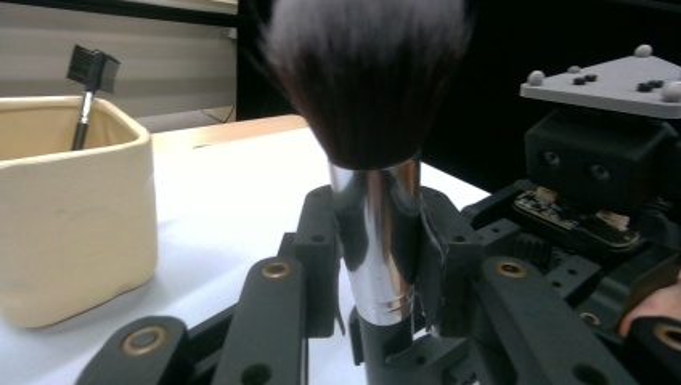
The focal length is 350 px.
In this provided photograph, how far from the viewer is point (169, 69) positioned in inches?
57.96

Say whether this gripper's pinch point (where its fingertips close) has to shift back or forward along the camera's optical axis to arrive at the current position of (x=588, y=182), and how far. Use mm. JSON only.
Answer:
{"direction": "forward", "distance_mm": 19}

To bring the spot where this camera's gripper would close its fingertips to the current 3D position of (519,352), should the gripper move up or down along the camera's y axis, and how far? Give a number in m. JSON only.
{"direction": "down", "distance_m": 0.017}

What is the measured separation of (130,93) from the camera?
1.396 m

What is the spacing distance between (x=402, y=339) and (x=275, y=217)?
10.09 inches

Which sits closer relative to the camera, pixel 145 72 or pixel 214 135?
pixel 214 135

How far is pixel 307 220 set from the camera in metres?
0.087

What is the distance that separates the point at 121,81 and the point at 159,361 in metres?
1.605

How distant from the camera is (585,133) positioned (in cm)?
12.9

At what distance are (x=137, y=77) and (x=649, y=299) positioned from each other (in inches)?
64.77

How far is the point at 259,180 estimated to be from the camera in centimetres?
39.6

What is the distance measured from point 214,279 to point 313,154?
0.263 m

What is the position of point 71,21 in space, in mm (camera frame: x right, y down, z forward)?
(-897, -569, 1150)

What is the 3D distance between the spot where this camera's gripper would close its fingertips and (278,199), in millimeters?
267

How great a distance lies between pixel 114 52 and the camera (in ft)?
4.217

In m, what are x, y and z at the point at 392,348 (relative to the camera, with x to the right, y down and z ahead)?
(0.014, 0.044, 0.098)

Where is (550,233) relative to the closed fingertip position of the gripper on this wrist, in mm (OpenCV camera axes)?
(78, 10, 33)

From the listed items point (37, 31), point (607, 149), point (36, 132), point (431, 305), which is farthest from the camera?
point (37, 31)

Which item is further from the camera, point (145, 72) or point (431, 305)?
point (145, 72)

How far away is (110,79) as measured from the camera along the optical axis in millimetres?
227

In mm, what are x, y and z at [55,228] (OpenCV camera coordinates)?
(-141, 18, 170)

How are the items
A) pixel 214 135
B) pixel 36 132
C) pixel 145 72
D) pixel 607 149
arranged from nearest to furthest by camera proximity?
pixel 607 149
pixel 36 132
pixel 214 135
pixel 145 72

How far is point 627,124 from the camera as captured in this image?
0.410 ft

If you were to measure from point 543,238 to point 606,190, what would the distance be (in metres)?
0.031

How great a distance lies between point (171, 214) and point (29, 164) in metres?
0.163

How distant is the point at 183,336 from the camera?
0.192 feet

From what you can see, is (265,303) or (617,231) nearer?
(265,303)
